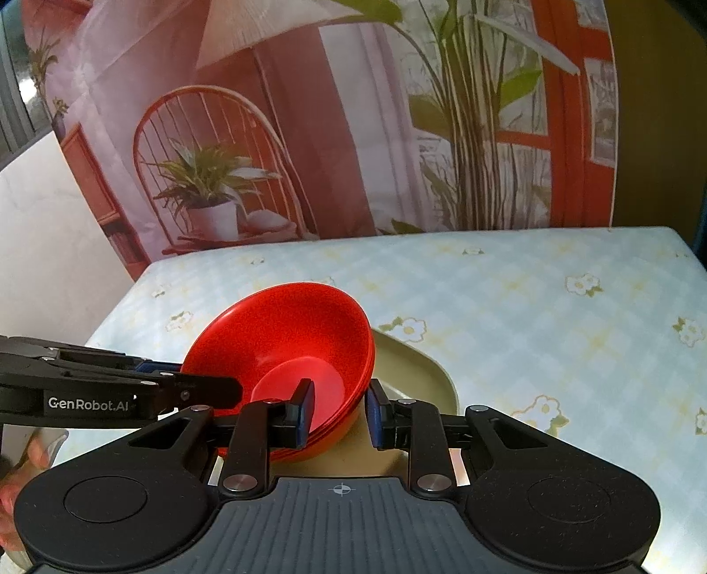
Find the depth of the point at (570,384). Answer: 21.6cm
Camera distance of the point at (558,402)? Answer: 20.9cm
dist the point at (487,272) to the point at (276,114)? Answer: 38.5cm
Find out if the point at (359,145) is farther than 20cm from the camera
Reply YES or NO. Answer: YES
